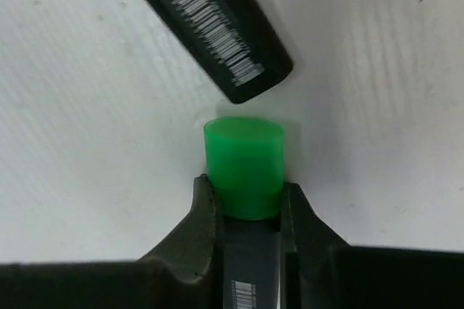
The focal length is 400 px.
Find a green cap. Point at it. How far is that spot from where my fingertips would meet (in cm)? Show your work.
Where the fingertips would meet: at (254, 190), depth ≈ 14.9 cm
Green cap: at (244, 148), depth ≈ 12.4 cm
Ahead = object depth − fingertip depth = 12.4 − 14.9 = -2.5 cm
Right of the fingertips ≈ -0.3 cm
Down from the fingertips ≈ -1.6 cm
Distance = √(ahead² + right² + down²) = √((-2.5)² + (-0.3)² + (-1.6)²) = 3.0 cm
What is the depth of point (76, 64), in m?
0.132
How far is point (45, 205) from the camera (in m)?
0.167
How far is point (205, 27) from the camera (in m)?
0.108
